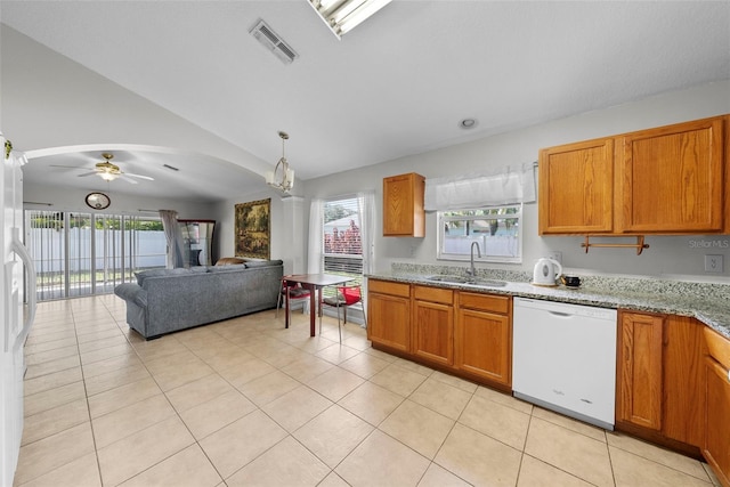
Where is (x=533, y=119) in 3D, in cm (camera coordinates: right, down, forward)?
(155, -115, 241)

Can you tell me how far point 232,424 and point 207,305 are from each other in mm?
2486

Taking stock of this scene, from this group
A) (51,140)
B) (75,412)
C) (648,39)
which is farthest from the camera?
(51,140)

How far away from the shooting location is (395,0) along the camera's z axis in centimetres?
163

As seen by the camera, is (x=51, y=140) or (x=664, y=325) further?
(x=51, y=140)

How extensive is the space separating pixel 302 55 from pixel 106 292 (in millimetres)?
7218

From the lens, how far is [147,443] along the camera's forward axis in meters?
1.65

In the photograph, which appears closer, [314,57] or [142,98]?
[314,57]

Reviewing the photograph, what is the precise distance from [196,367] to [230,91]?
285 centimetres

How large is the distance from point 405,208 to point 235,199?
5.34 m

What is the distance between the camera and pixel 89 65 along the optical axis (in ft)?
8.62

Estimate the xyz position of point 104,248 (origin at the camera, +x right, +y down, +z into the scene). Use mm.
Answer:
(-6100, 107, 6105)

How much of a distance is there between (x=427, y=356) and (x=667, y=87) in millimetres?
2855

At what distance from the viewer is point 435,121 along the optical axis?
104 inches

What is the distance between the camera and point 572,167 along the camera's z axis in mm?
2064

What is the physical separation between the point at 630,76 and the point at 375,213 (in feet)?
8.67

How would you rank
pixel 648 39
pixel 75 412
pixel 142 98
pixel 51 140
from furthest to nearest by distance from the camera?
pixel 142 98 → pixel 51 140 → pixel 75 412 → pixel 648 39

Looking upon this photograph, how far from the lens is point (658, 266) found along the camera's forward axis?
6.47 ft

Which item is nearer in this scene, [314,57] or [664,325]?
[664,325]

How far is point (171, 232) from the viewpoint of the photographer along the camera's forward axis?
682 centimetres

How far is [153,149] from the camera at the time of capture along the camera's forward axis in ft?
10.4

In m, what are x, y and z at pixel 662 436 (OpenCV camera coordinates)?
(1.82, 1.18, 1.60)

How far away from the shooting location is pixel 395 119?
8.91ft
